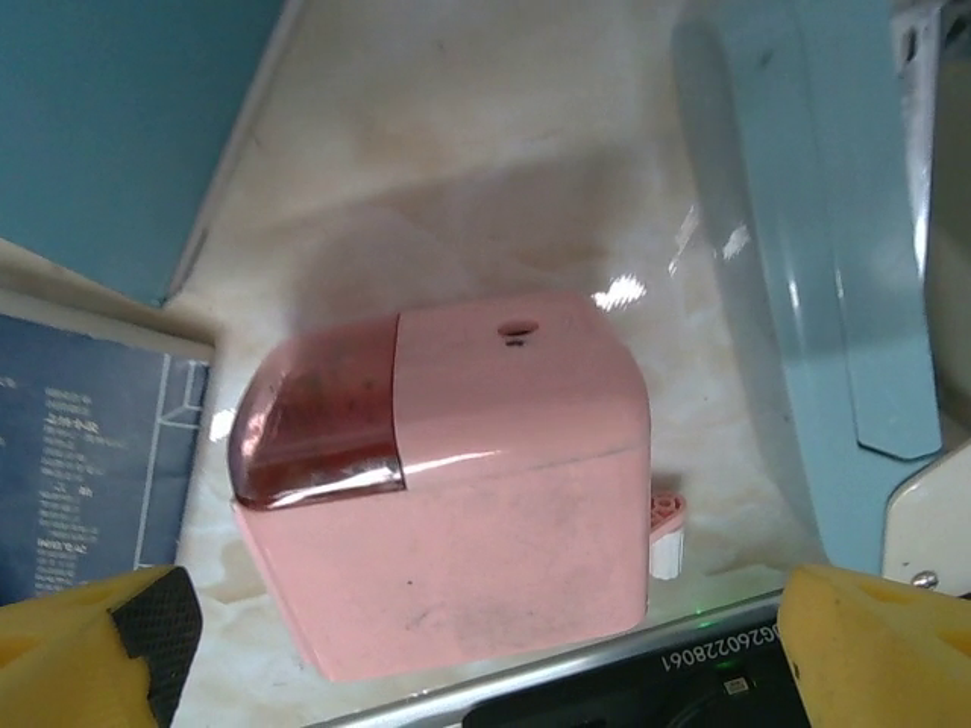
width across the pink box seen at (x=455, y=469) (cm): 7.3
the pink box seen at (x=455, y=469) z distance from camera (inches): 4.0
